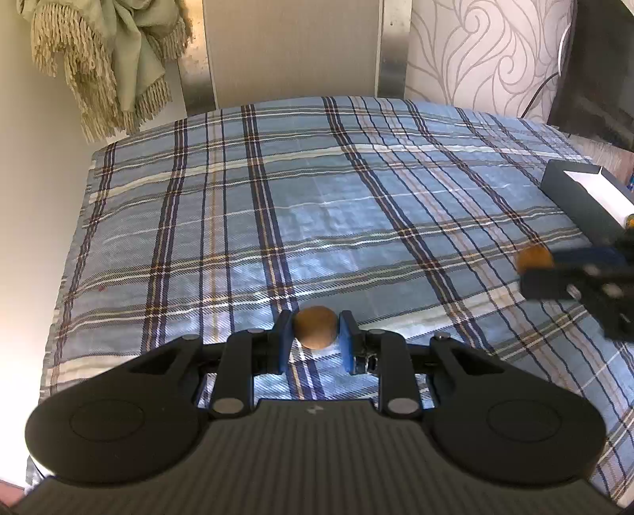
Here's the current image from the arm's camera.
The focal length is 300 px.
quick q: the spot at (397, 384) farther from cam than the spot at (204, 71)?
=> no
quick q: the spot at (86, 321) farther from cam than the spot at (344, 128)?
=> no
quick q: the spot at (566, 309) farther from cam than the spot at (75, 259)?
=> no
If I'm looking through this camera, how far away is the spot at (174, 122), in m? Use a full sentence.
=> From the viewpoint of this photo, the spot at (174, 122) is 0.323m away.
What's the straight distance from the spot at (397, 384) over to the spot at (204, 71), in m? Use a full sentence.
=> The distance from the spot at (397, 384) to the spot at (204, 71) is 0.496m.
